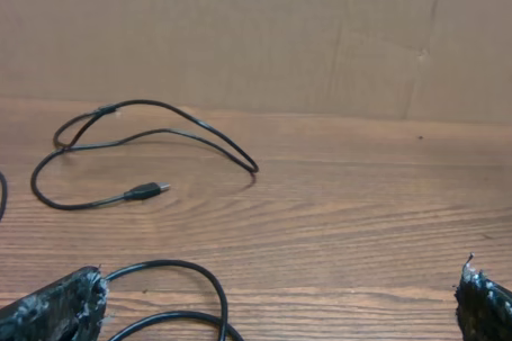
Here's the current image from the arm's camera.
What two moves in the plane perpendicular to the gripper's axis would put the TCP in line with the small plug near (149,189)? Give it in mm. left: 145 millimetres; down: 125 millimetres
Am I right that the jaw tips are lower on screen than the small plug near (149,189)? yes
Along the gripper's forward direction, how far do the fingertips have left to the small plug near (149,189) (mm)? around 262 millimetres
